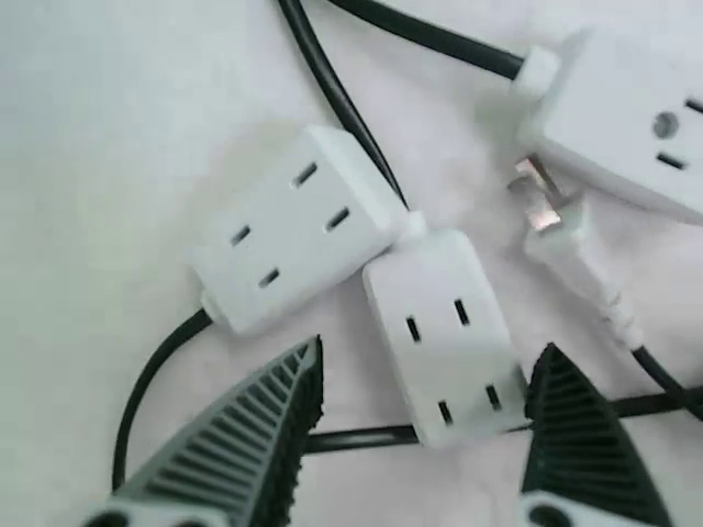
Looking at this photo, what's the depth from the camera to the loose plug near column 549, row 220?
115 millimeters
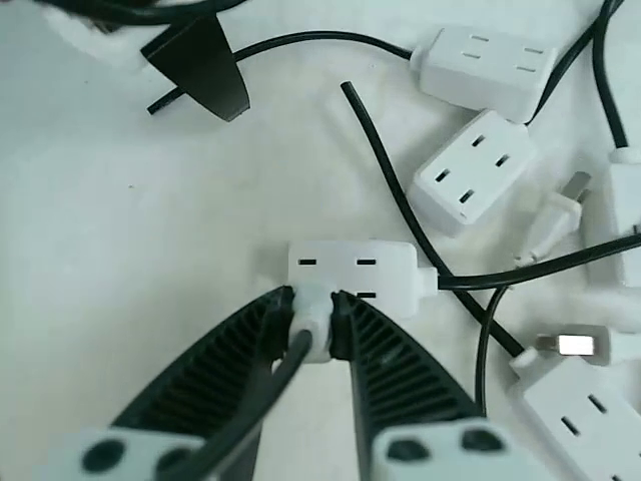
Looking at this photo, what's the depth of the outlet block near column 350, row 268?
165 millimeters
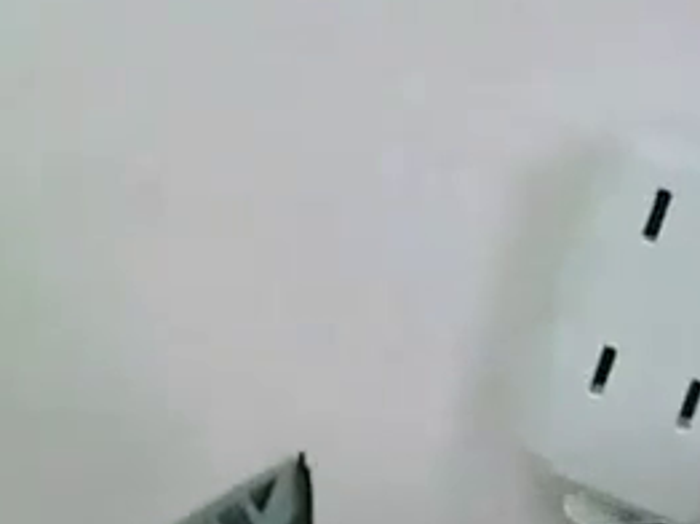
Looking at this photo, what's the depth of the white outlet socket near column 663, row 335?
165 millimeters
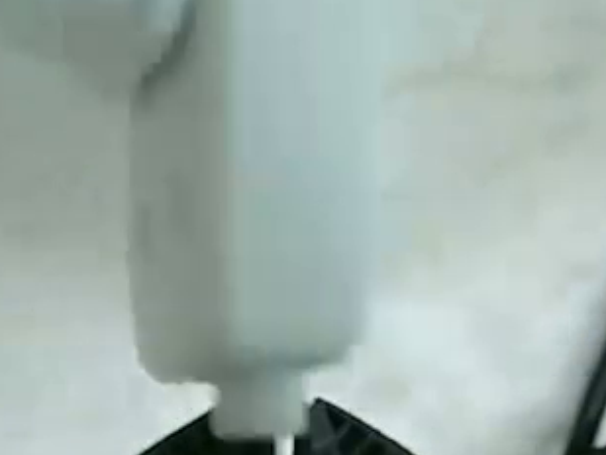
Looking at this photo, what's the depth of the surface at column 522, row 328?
138 millimeters
